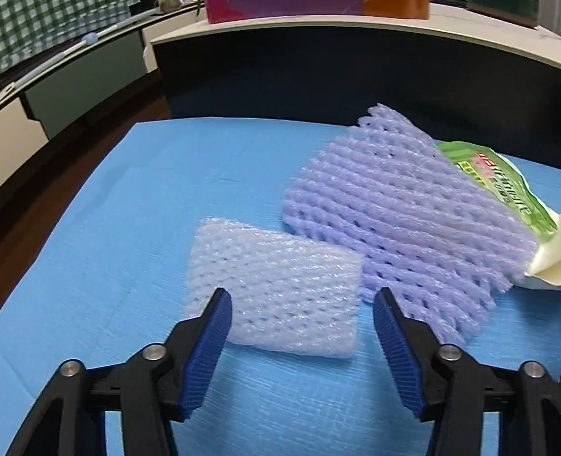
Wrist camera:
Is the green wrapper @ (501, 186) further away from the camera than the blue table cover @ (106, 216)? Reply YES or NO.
NO
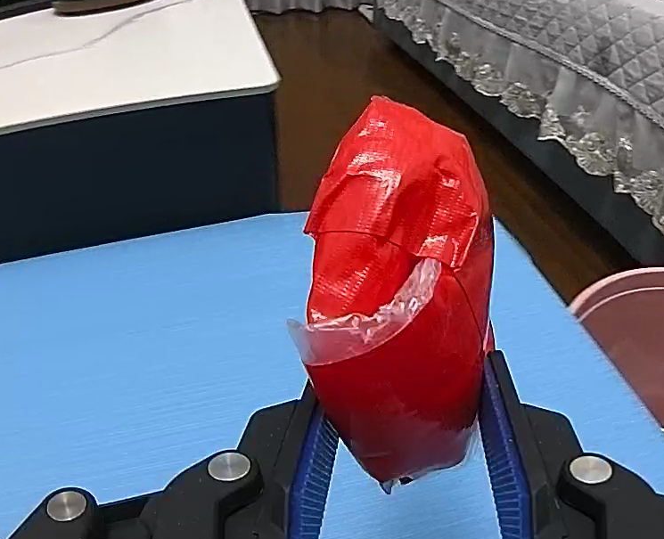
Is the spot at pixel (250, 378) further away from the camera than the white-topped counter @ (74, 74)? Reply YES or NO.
NO
